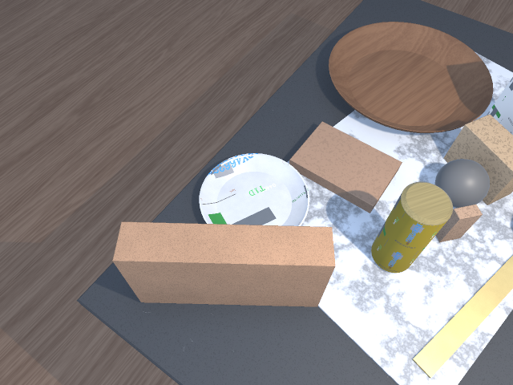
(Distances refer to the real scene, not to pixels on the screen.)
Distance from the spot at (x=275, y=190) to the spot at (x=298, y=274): 7.6 inches
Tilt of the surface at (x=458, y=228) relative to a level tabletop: 90 degrees
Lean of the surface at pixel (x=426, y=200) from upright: 90 degrees
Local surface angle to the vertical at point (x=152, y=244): 90 degrees
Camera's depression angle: 57 degrees
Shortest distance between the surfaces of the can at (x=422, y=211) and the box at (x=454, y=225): 1.7 inches
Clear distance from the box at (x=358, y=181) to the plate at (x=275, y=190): 0.2 inches
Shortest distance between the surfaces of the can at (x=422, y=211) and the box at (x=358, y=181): 1.5 inches
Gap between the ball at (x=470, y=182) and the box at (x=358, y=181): 2.0 inches
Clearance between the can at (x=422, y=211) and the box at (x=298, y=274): 3.1 inches
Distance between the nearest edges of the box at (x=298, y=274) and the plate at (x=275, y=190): 1.1 inches
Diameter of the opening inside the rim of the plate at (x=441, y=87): 10.4 inches
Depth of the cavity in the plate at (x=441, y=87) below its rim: 1.2 inches
